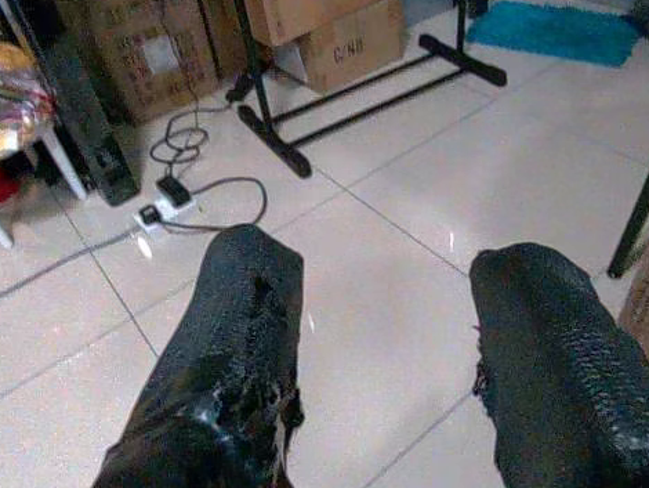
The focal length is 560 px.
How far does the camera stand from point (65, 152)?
1355 mm

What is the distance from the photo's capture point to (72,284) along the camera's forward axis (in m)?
1.20

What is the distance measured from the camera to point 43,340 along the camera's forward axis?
3.642 feet

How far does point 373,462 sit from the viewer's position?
876 mm

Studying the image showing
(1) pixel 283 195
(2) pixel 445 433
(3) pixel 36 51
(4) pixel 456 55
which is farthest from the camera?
(4) pixel 456 55

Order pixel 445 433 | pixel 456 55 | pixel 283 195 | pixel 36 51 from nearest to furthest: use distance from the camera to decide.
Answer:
pixel 445 433
pixel 36 51
pixel 283 195
pixel 456 55

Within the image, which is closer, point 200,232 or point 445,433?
point 445,433

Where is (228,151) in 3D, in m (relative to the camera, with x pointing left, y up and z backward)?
(0.249, 0.242, -1.451)

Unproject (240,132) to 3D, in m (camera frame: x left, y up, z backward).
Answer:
(0.226, 0.304, -1.504)

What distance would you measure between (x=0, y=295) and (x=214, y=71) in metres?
0.83

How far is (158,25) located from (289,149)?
0.50 meters

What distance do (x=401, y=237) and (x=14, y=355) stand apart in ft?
2.58

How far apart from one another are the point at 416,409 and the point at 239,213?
60.4 centimetres

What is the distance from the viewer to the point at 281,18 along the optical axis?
136.2cm

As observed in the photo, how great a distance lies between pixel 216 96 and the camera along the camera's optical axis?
163.9cm

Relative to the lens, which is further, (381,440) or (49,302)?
(49,302)

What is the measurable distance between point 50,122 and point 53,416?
0.59m

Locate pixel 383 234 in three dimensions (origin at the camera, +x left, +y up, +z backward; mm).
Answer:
(-125, 22, -1190)

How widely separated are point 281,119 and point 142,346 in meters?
0.72

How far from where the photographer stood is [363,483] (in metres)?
0.86

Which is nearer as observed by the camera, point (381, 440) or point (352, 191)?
point (381, 440)

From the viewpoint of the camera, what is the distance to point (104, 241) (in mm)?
1275

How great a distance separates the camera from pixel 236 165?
1.41 metres
